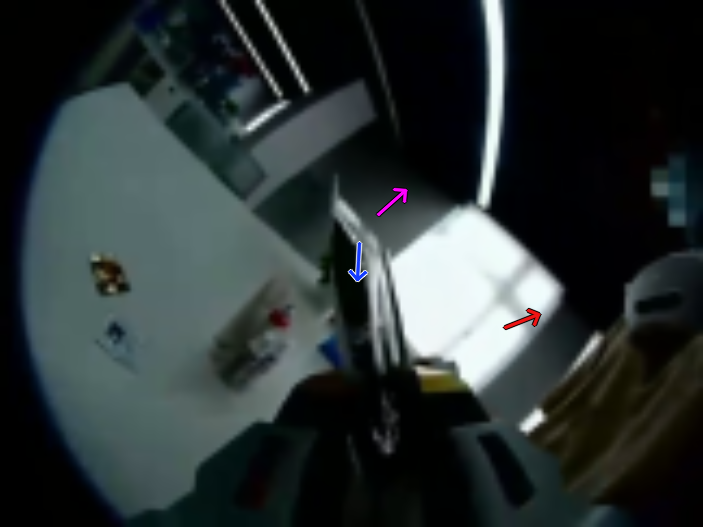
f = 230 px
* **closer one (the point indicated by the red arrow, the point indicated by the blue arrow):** The point indicated by the blue arrow.
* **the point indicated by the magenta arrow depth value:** 2.9 m.
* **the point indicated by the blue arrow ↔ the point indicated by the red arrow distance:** 2.7 m.
